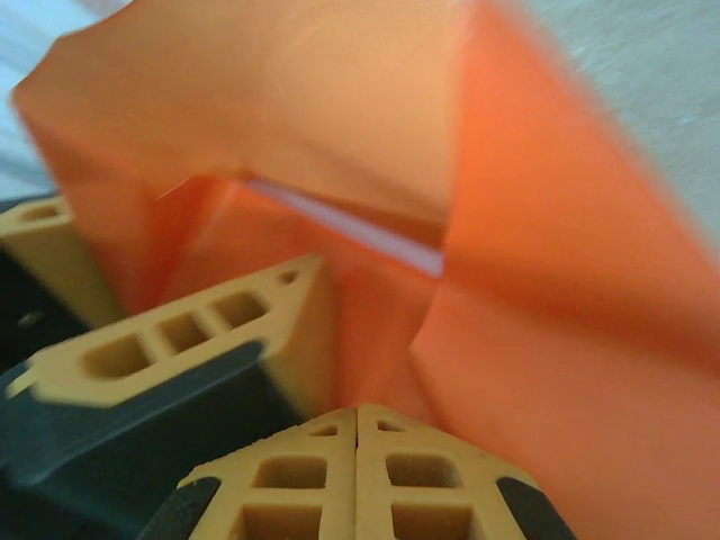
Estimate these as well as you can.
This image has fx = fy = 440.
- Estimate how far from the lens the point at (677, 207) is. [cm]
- 20.7 cm.
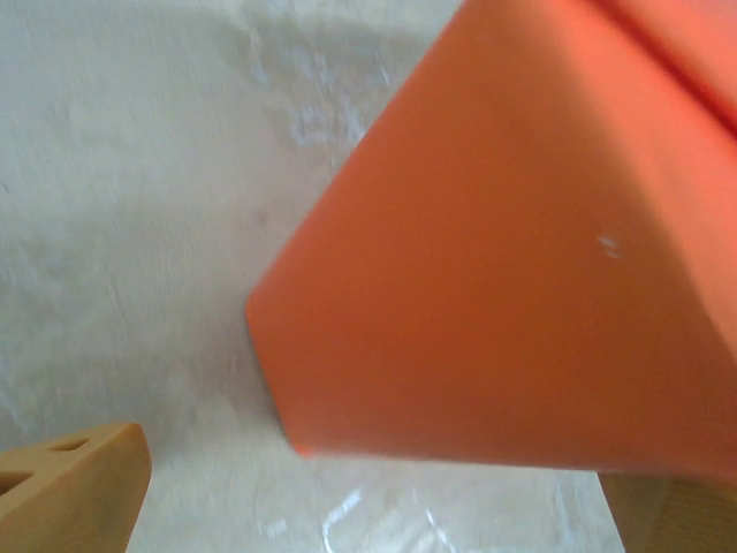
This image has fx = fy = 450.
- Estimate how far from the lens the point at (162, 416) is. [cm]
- 15.3 cm.
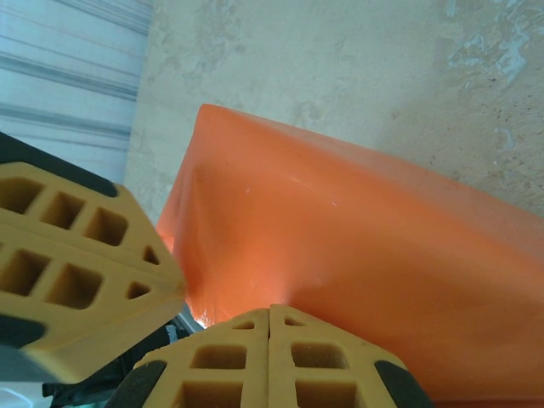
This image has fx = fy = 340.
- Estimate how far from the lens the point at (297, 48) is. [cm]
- 30.4 cm.
